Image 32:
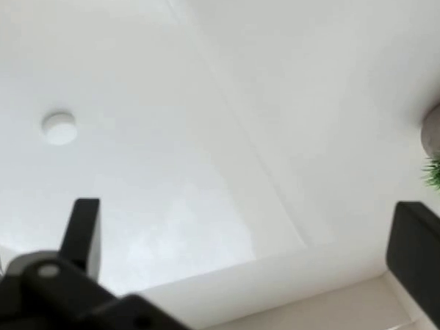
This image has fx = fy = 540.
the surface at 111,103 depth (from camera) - 43.3 centimetres.
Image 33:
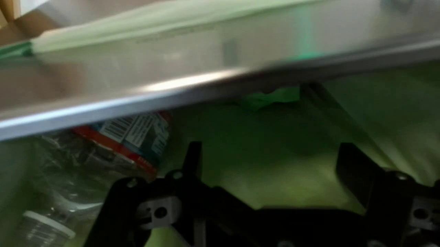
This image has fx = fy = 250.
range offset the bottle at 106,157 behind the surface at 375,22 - 7.9 centimetres.
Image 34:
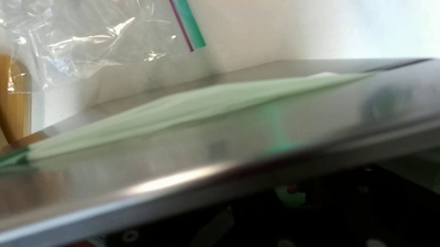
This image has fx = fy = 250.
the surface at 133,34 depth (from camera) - 21.8 centimetres.
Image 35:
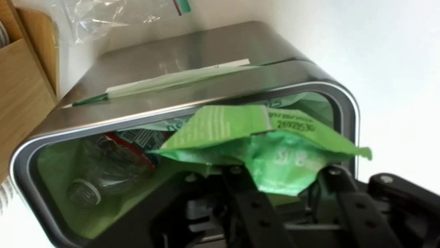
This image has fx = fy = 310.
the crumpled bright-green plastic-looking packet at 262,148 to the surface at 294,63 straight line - 10.4 centimetres.
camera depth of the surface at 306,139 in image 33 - 19.0 centimetres.
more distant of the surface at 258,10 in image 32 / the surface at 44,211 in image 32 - The surface at 44,211 in image 32.
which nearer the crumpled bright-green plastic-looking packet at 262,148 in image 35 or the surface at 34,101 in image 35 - The crumpled bright-green plastic-looking packet at 262,148 in image 35.
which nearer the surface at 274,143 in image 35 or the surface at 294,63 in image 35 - The surface at 274,143 in image 35.
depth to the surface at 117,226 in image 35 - 9.2 centimetres.
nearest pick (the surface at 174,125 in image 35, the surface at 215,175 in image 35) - The surface at 215,175 in image 35.
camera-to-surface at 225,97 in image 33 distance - 6.2 centimetres.
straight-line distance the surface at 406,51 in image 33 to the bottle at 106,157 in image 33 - 14.8 centimetres.
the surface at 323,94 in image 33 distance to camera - 21.1 centimetres.
